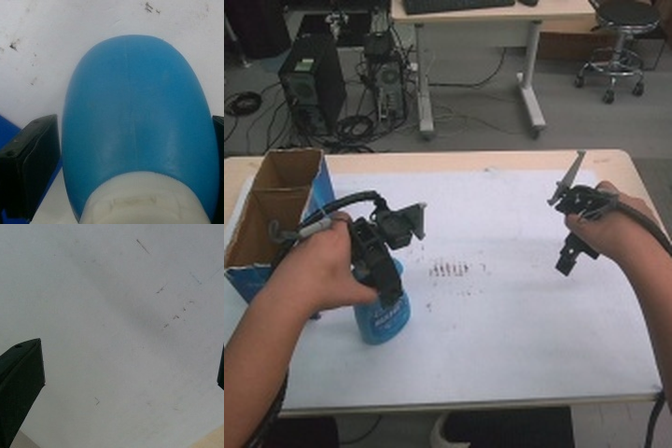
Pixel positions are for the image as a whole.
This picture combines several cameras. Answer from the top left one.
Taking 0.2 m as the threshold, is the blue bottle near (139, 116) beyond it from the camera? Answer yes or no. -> no
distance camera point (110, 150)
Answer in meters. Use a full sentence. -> From the lens, point (110, 150) is about 0.065 m away.
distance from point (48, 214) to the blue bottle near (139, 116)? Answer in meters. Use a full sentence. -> Point (48, 214) and the blue bottle near (139, 116) are 0.271 m apart.
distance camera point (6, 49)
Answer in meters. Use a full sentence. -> The z-distance from the camera to point (6, 49) is 0.215 m.
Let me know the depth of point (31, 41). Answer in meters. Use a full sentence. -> By my estimate, point (31, 41) is 0.211 m from the camera.
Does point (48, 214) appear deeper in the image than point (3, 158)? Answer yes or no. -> yes
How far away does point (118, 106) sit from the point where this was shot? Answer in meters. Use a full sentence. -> By my estimate, point (118, 106) is 0.071 m from the camera.
